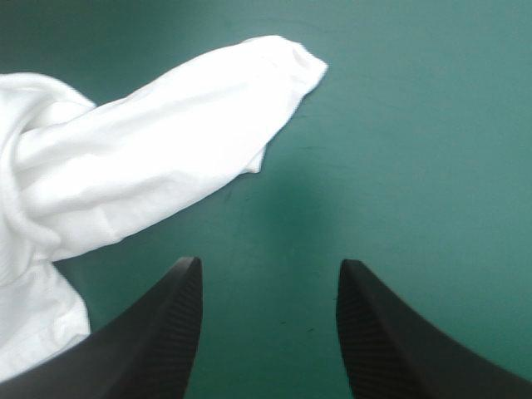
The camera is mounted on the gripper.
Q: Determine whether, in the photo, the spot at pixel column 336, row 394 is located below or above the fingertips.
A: below
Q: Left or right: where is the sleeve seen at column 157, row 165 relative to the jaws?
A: left
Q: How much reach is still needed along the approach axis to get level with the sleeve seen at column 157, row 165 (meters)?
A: 0.162 meters
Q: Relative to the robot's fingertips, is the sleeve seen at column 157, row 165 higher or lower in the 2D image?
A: higher
